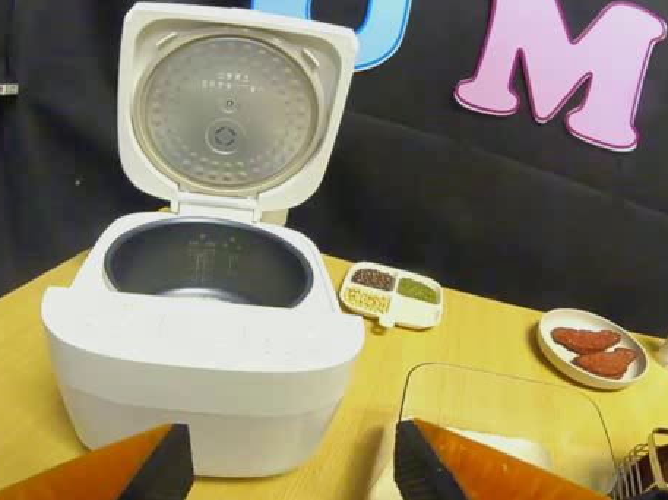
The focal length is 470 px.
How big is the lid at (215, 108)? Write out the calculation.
True span ≈ 23.6 cm
Edges: (119, 101), (339, 118)
Apparent span = √((339 - 119)² + (118 - 101)²) = 221 px
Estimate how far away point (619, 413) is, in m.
0.44
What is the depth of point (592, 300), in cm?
73.3
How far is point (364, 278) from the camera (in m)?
0.73
